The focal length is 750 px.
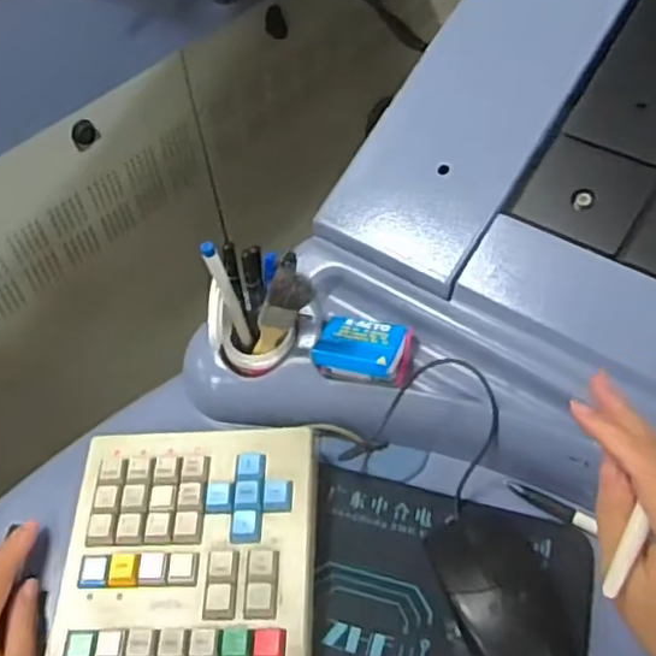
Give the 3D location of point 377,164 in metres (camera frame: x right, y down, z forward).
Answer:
(0.039, -0.129, 0.580)

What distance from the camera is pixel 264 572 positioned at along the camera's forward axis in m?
0.470

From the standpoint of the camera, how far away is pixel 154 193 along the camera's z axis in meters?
1.042

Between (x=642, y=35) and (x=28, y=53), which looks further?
(x=28, y=53)

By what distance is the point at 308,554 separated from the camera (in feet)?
1.565

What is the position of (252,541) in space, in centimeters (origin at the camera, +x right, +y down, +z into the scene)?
(-4.8, 13.3, 48.1)

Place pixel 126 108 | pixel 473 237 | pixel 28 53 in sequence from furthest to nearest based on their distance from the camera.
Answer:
pixel 126 108, pixel 28 53, pixel 473 237

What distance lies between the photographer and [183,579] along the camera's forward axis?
0.475 meters

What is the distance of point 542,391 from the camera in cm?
50.0

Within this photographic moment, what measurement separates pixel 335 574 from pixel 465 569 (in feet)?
0.277

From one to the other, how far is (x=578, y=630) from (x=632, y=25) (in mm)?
421

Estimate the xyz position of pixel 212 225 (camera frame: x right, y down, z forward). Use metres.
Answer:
(-0.181, -0.161, 1.158)

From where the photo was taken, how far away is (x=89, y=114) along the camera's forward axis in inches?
34.99

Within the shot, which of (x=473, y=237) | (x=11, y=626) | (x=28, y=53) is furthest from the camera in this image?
(x=28, y=53)

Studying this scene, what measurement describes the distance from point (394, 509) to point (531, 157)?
0.881ft

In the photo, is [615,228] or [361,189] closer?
[615,228]

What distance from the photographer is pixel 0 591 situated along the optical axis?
48.3 centimetres

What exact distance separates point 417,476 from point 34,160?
24.04 inches

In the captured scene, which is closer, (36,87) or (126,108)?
(36,87)

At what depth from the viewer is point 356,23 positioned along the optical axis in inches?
44.60

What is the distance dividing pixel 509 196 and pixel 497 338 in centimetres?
10.4

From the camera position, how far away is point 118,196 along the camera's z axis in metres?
0.998

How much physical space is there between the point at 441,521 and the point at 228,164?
2.469ft
